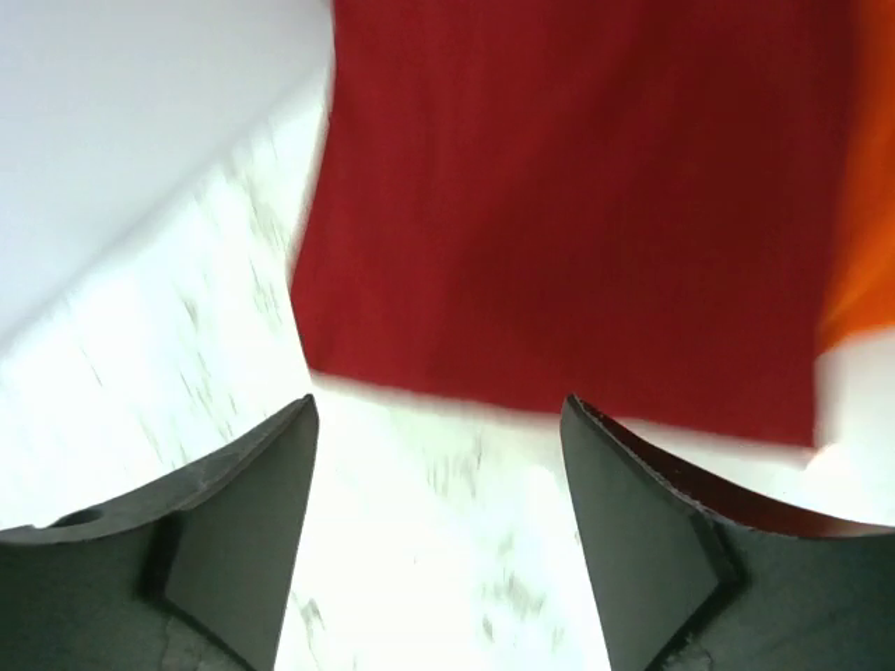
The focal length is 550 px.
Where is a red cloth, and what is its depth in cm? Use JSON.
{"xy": [673, 195], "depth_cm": 19.1}
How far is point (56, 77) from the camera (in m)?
0.293
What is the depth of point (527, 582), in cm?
27.6
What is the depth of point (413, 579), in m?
0.311
